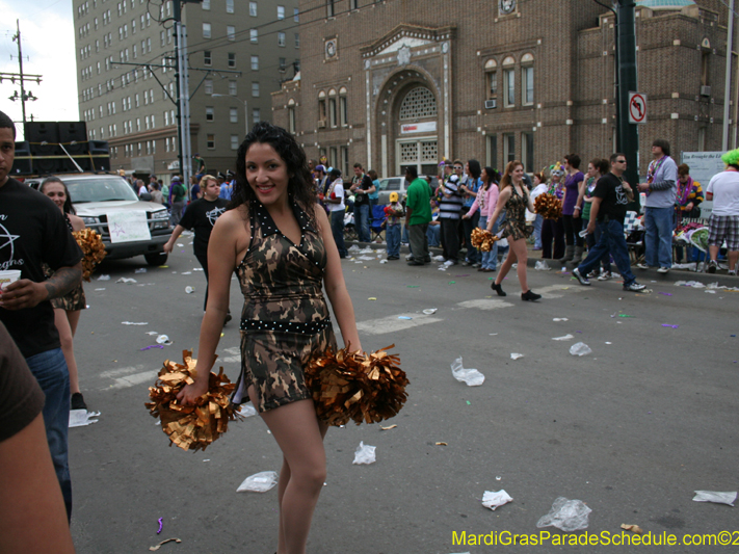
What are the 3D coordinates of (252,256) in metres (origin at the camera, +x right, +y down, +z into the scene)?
(-0.49, -0.09, 2.71)

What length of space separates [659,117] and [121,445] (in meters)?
29.7

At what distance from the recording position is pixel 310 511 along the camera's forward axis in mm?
2657

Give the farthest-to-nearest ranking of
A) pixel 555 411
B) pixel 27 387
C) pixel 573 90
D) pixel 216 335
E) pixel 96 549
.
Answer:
pixel 573 90
pixel 555 411
pixel 96 549
pixel 216 335
pixel 27 387

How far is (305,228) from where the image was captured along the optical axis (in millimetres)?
2841

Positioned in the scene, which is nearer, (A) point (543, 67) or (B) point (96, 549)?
(B) point (96, 549)

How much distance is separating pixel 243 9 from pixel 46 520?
80304 millimetres

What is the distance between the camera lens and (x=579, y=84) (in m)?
31.3

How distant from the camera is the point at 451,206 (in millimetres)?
13577

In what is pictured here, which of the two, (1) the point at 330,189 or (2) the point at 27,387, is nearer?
(2) the point at 27,387

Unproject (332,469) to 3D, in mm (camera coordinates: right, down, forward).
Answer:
(-235, 1209, 4105)

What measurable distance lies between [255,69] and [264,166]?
247ft

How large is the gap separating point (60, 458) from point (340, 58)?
42377mm

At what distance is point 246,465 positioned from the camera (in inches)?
165

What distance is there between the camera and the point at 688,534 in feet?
10.6

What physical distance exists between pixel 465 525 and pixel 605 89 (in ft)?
99.8

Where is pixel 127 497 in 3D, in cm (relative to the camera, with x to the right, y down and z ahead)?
(-142, 129, 382)

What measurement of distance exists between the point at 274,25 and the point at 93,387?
7627 cm

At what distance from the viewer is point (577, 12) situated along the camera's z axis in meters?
31.1

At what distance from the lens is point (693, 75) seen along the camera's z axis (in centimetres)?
2912

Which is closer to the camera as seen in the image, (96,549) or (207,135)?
(96,549)

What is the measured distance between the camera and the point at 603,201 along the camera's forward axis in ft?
33.1

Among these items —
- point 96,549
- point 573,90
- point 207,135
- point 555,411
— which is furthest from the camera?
point 207,135
